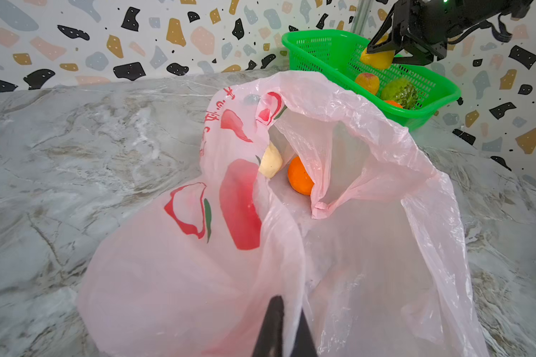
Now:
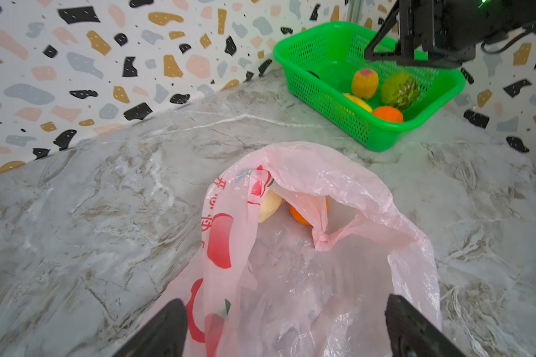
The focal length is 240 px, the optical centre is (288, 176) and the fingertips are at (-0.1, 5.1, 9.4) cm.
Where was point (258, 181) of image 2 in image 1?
[267, 108]
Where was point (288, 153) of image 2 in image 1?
[303, 75]
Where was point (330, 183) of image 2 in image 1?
[344, 105]
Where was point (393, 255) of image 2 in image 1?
[407, 198]
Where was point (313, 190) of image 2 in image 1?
[324, 112]
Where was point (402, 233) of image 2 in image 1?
[416, 173]
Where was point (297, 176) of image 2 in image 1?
[309, 96]
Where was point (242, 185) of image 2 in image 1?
[250, 105]
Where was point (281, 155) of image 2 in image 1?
[295, 77]
